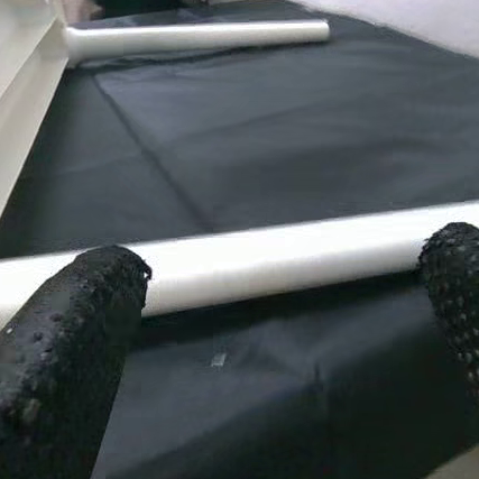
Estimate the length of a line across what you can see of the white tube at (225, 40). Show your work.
Actual span ≈ 38.2 cm
Opposite edges: (69, 46), (328, 37)
Span in the image = √((328 − 69)² + (46 − 37)²) = 259 px
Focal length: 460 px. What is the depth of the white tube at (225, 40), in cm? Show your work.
Depth = focal length × actual span ÷ span in the image = 460 × 38.2 ÷ 259 = 67.8 cm
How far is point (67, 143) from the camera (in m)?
0.450
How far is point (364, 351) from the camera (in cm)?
22.9
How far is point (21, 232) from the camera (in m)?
0.329
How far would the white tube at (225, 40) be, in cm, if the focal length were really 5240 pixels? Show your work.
Depth = focal length × actual span ÷ span in the image = 5240 × 38.2 ÷ 259 = 772.8 cm
